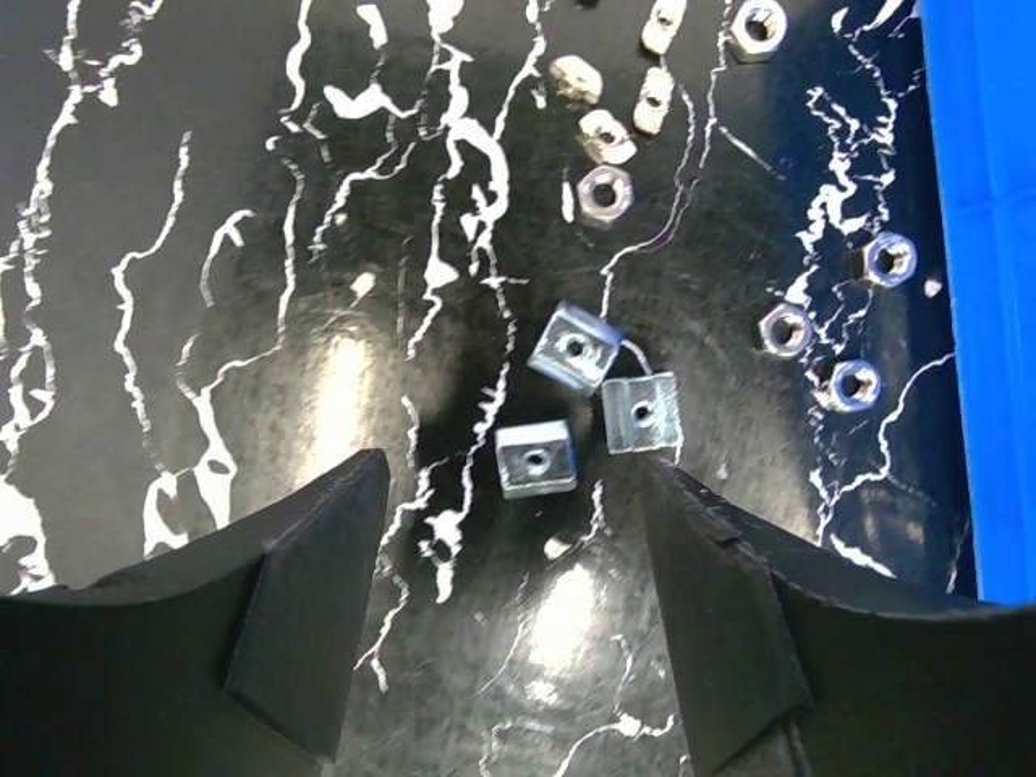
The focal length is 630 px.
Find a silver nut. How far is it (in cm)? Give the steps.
Position in the image: (606, 186)
Edge pixels: (604, 165), (604, 227)
Apparent span = 227 − 165 = 62 px
Physical span ≈ 1.5 cm
Depth = focal length × physical span ÷ apparent span = 630 × 1.5 ÷ 62 = 15.2 cm
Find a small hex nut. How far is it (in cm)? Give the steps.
Position in the image: (891, 254)
Edge pixels: (859, 254), (915, 265)
Apparent span = √((915 − 859)² + (265 − 254)²) = 57 px
Physical span ≈ 1.5 cm
Depth = focal length × physical span ÷ apparent span = 630 × 1.5 ÷ 57 = 16.6 cm
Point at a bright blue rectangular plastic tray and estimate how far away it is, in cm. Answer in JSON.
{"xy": [976, 52], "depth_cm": 14.6}
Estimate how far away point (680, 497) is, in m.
0.116
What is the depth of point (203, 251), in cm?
17.0
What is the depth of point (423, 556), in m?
0.177
